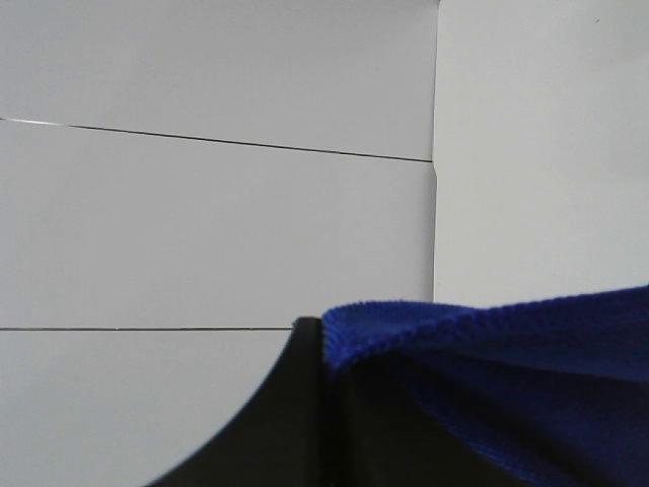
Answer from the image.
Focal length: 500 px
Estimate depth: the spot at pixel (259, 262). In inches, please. Estimated at 42.1 in.
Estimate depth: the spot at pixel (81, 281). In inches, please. Estimated at 38.4 in.
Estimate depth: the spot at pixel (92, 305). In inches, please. Estimated at 38.5 in.
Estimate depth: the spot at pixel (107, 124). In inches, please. Estimated at 39.7 in.
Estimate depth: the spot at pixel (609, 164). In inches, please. Estimated at 27.1 in.
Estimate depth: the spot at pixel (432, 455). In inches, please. Estimated at 2.6 in.
